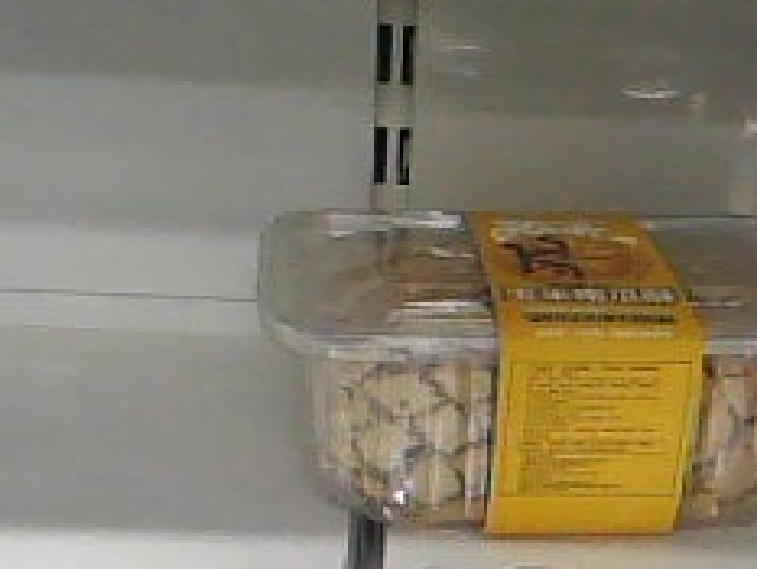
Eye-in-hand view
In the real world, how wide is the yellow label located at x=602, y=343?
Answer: 0.070 m
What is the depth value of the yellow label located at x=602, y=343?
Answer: 0.561 m
